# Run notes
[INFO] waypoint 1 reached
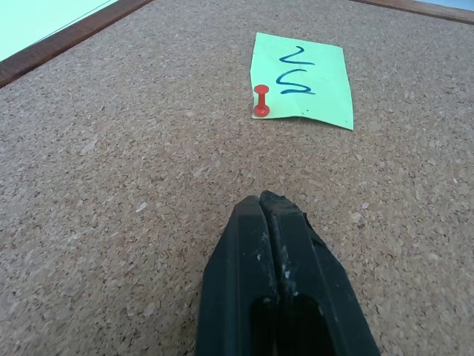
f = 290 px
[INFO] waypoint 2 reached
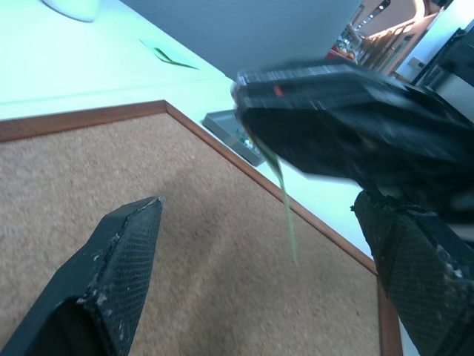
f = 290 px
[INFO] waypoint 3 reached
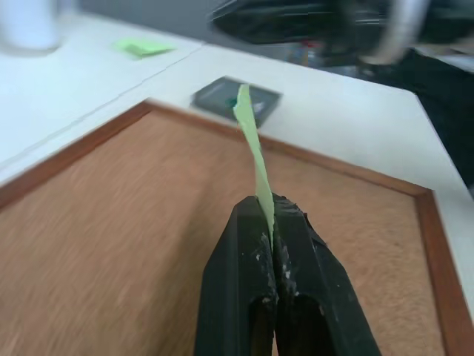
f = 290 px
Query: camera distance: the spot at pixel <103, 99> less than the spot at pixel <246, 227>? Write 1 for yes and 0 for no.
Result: 0
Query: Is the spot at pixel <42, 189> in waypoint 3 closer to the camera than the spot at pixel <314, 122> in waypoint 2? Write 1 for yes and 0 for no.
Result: 0
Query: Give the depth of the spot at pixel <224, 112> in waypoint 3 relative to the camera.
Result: 13.2 inches
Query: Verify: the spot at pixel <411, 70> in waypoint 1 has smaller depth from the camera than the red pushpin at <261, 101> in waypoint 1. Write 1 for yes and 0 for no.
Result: 0
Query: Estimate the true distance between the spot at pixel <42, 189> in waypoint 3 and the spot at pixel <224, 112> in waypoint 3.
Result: 7.9 inches
